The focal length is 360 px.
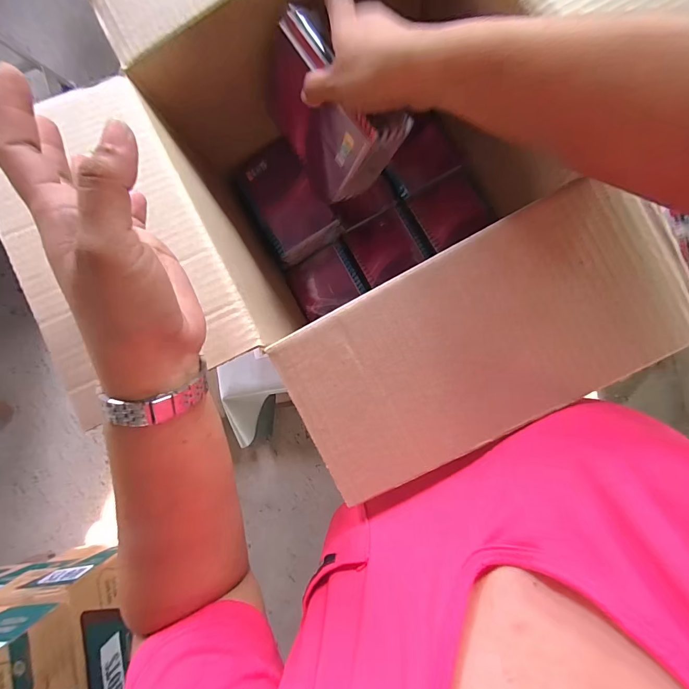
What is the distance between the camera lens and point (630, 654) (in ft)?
0.448

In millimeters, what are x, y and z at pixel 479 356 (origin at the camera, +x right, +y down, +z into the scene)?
(101, 9, 272)

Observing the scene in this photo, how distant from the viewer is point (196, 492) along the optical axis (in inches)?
9.09

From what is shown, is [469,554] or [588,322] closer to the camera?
[469,554]

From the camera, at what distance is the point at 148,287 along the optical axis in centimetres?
17.0

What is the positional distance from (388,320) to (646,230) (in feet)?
0.624

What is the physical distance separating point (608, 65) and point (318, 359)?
0.785 feet

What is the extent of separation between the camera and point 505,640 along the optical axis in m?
0.173

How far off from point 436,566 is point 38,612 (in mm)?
1266

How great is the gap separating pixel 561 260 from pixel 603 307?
4.5 centimetres

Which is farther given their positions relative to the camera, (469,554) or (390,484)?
(390,484)

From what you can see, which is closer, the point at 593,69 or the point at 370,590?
the point at 593,69

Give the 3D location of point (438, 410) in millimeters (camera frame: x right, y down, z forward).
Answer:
(71, 50, 275)

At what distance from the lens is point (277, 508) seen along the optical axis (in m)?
1.367

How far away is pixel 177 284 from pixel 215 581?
21.2 centimetres

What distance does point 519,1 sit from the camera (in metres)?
0.273

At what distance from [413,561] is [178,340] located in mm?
198

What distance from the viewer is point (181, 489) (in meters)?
0.223

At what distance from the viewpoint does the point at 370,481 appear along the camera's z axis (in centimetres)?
28.2

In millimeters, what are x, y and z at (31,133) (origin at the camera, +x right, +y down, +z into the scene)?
(-154, -104, 178)

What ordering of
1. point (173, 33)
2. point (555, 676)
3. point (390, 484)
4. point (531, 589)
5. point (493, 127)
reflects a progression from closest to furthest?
point (555, 676) → point (531, 589) → point (493, 127) → point (390, 484) → point (173, 33)

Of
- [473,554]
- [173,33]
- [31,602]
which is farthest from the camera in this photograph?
[31,602]

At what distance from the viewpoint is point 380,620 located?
0.210m
